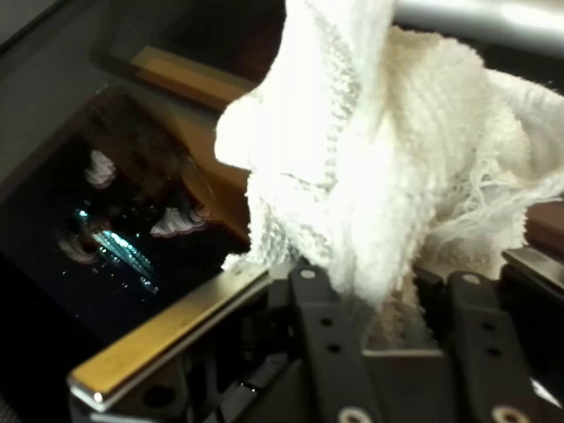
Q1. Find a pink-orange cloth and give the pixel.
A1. not in this picture

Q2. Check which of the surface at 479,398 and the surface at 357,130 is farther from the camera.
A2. surface at 357,130

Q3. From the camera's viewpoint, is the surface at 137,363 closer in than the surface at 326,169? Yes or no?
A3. yes

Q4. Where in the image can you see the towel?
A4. 376,152

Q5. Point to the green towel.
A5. not in view

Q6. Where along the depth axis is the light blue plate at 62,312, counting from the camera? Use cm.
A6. no light blue plate visible

